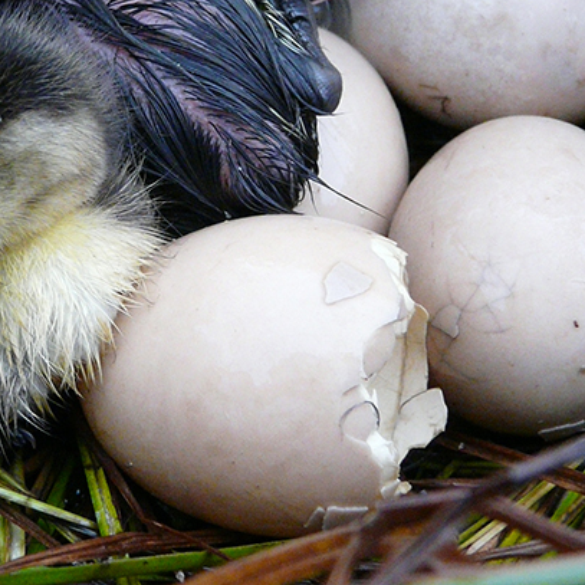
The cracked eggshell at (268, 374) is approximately 4.7 cm in width.
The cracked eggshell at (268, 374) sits 20.8 cm from the camera.
